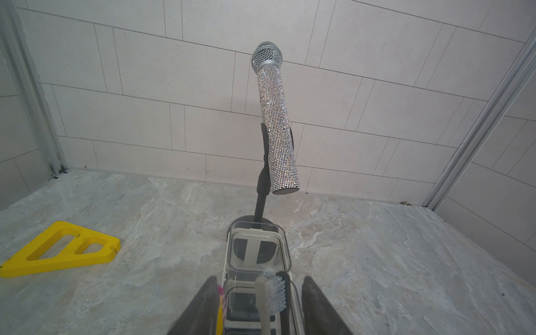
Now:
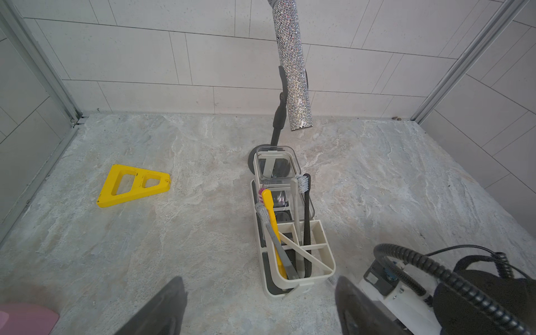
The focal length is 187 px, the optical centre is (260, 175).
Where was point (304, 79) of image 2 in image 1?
[288, 136]
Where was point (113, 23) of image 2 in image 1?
[121, 92]
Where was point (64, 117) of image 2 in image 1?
[45, 170]
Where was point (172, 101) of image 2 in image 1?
[163, 165]
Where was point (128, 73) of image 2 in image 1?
[124, 135]
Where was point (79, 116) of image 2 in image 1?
[61, 171]
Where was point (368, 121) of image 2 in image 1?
[374, 203]
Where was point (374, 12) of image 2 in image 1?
[363, 100]
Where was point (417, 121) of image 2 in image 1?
[431, 208]
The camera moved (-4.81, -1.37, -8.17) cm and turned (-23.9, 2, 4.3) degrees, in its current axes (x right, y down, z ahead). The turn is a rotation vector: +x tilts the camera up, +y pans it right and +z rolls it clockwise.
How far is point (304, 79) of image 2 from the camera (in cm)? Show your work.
Same point in image 1: (288, 136)
Lens distortion: small, but non-square pixels can throw off triangulation
Depth ≈ 30.2 cm
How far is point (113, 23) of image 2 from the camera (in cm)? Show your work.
Same point in image 1: (121, 92)
Lens distortion: small, but non-square pixels can throw off triangulation
Depth ≈ 41.6 cm
